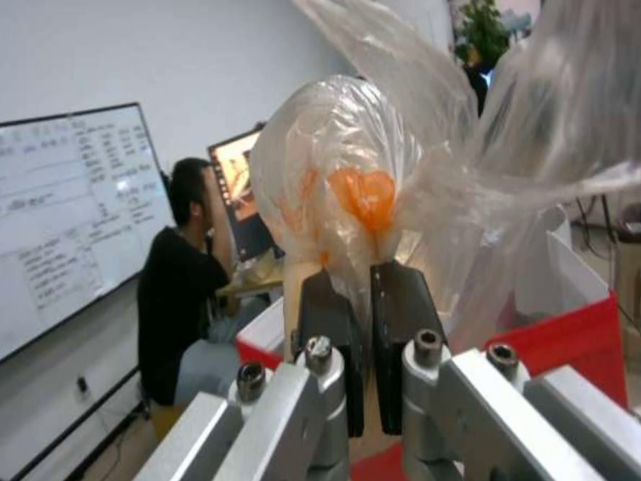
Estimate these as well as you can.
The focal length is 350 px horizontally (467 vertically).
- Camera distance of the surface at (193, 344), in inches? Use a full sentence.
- From where the picture was taken, the surface at (193, 344) is about 64.2 in away.
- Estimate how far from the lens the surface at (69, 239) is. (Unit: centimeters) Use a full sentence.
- The surface at (69, 239) has a depth from the camera of 206.5 cm.
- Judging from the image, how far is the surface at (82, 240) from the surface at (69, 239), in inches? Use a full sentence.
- The Euclidean distance from the surface at (82, 240) to the surface at (69, 239) measures 2.9 in.
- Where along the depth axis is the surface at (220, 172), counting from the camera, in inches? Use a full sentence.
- From where the picture was taken, the surface at (220, 172) is about 51.4 in away.
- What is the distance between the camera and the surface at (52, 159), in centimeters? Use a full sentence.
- The distance from the camera to the surface at (52, 159) is 203.3 cm.
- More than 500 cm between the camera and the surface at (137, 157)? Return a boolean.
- false
